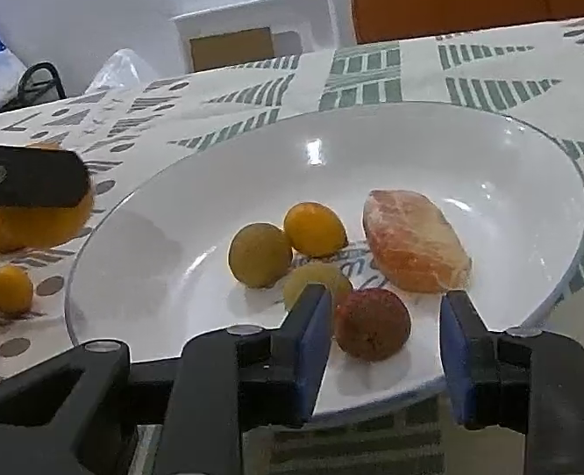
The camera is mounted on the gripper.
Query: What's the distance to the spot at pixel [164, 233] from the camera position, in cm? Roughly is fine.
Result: 30
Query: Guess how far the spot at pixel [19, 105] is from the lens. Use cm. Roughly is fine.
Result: 188
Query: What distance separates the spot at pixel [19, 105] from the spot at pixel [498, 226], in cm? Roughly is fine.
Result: 191
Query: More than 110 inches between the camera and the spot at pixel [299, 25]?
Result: No.
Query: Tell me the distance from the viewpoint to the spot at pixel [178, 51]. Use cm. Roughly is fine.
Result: 185
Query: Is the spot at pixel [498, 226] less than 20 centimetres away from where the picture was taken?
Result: No.
